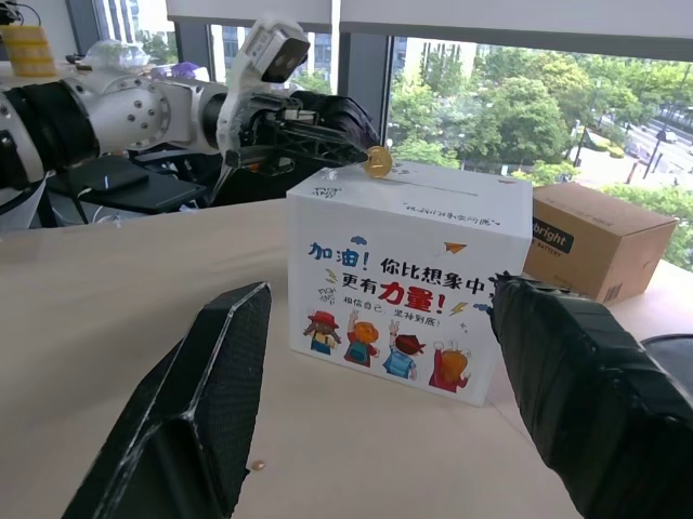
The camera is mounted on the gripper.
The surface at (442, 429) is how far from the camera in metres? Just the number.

0.296

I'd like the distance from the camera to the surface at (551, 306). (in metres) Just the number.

0.078

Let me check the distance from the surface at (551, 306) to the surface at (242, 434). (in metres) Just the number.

0.061

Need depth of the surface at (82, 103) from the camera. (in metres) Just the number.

0.304

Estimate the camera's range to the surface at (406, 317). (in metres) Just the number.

0.294

